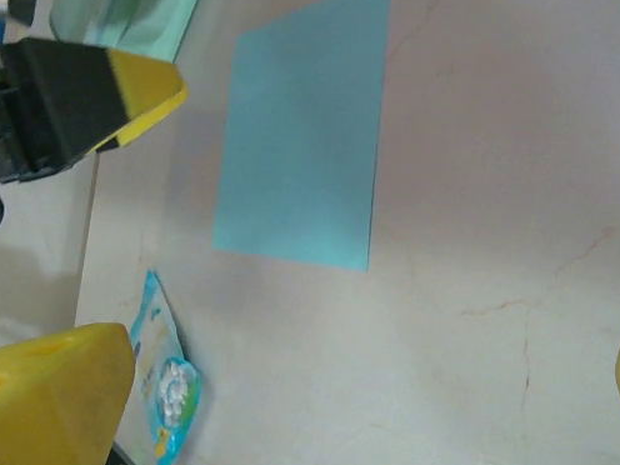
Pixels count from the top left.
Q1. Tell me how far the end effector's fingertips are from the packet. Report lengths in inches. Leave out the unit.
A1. 15.5

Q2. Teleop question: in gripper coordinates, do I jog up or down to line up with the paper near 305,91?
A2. down

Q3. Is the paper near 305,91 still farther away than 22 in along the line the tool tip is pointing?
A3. No.

